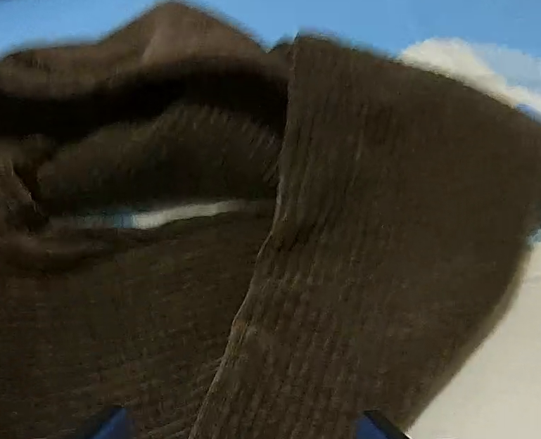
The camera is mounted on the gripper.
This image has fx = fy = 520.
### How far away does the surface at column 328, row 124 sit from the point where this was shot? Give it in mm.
The camera is 283 mm from the surface at column 328, row 124.

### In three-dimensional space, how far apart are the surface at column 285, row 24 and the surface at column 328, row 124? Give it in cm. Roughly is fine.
Roughly 31 cm.

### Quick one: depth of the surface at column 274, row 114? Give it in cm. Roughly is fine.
Maybe 30 cm.

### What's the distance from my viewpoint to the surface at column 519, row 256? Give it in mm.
It's roughly 271 mm from the lens.

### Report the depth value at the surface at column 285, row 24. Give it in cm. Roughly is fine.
Looks like 55 cm.

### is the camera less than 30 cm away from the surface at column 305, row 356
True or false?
True.

